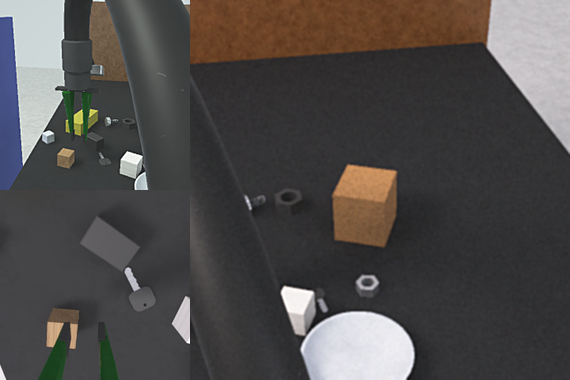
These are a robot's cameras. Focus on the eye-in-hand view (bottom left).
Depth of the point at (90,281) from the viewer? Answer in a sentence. Looking through the camera, the point at (90,281) is about 0.200 meters away.
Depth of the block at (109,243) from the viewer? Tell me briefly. The depth of the block at (109,243) is 0.155 meters.
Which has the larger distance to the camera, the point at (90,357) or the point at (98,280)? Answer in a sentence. Seen from the camera, of the point at (90,357) and the point at (98,280) the further one is the point at (90,357).
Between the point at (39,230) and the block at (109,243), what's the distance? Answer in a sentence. distance from the point at (39,230) to the block at (109,243) is roughly 0.074 meters
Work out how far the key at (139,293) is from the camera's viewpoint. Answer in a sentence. The range from the camera to the key at (139,293) is 0.203 meters.
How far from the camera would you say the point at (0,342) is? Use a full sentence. The distance between the camera and the point at (0,342) comes out to 0.224 meters.
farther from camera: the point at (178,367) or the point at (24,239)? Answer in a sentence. Of the point at (178,367) and the point at (24,239), the more distant from the viewpoint is the point at (178,367).
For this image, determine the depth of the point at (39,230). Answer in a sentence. The point at (39,230) has a depth from the camera of 0.180 meters.
